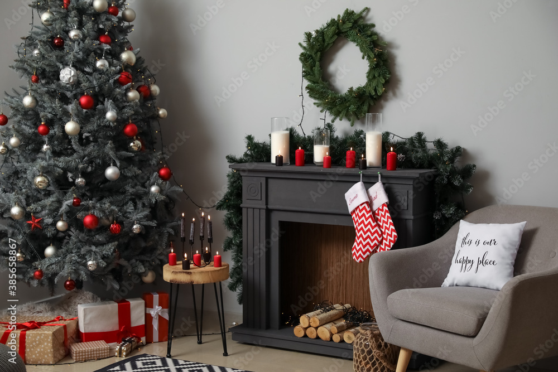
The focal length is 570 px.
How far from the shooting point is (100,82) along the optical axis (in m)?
3.40

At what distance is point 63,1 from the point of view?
344 cm

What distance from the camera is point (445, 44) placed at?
3.27 meters

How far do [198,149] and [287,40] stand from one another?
1002mm

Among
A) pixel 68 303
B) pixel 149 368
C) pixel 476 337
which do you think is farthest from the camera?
pixel 68 303

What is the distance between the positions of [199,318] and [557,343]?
2.34 meters

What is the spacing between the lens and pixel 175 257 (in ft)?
10.7

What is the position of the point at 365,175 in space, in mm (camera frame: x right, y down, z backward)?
(472, -55, -3111)

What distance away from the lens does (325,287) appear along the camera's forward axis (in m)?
3.68

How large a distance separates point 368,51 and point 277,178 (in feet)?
3.05

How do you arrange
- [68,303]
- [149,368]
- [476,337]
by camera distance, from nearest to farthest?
1. [476,337]
2. [149,368]
3. [68,303]

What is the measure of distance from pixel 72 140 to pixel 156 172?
55 centimetres

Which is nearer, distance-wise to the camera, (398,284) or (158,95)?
(398,284)

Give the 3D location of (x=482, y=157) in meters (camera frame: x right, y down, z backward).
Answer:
(1.16, -0.16, -3.23)

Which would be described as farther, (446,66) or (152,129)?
(152,129)

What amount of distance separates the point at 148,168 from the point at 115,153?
1.03ft

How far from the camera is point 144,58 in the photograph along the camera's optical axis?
4168 mm

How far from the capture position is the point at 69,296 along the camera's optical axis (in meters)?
3.65

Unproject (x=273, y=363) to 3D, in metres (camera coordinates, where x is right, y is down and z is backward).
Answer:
(-0.03, 0.97, -3.12)

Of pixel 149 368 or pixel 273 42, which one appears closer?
pixel 149 368

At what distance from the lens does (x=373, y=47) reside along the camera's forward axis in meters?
3.40

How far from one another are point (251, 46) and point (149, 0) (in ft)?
2.92

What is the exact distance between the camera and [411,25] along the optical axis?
3.35m
